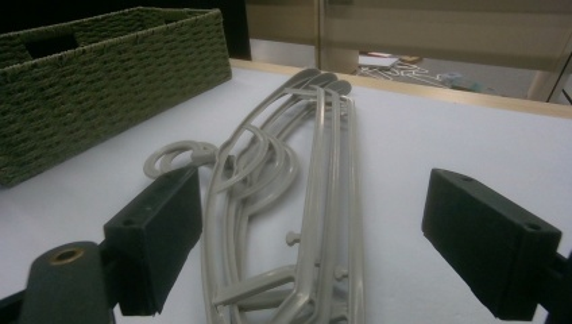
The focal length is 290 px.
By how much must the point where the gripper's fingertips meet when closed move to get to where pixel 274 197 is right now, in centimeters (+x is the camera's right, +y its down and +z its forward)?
(-1.9, 2.7, 16.2)

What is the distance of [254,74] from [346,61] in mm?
1727

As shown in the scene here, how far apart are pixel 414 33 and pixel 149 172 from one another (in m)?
1.62

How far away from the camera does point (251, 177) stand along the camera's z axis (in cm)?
29.8

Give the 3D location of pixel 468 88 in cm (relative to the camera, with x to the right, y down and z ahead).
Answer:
(115.2, -46.2, 183.2)

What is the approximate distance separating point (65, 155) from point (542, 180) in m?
0.53

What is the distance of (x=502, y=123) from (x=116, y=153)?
49.0 centimetres

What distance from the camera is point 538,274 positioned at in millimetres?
69

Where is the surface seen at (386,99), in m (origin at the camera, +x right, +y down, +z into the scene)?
(0.152, -0.094, 0.441)

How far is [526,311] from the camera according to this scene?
0.07m

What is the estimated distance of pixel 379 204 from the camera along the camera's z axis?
0.27m

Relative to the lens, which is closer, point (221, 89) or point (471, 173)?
point (471, 173)

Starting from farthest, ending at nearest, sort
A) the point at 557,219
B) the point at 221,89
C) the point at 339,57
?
the point at 339,57 > the point at 221,89 > the point at 557,219

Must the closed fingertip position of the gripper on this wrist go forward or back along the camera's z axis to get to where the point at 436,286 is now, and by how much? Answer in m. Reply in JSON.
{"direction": "forward", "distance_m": 0.089}

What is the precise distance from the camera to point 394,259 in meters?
0.22

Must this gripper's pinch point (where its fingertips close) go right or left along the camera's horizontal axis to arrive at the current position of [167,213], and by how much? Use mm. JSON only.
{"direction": "left", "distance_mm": 41}

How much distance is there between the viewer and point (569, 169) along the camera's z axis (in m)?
0.28

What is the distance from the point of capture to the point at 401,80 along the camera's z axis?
210.6cm

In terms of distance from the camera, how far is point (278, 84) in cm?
52.4

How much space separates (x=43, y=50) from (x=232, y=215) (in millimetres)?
530

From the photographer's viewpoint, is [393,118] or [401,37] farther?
[401,37]

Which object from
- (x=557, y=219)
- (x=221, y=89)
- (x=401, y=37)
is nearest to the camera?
(x=557, y=219)

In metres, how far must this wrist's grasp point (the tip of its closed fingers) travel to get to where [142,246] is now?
0.06

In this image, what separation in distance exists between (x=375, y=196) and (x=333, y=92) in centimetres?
18.0

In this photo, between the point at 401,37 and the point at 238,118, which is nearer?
the point at 238,118

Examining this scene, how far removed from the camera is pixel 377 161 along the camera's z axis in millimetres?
321

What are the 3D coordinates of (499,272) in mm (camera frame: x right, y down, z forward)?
(54, 28, 73)
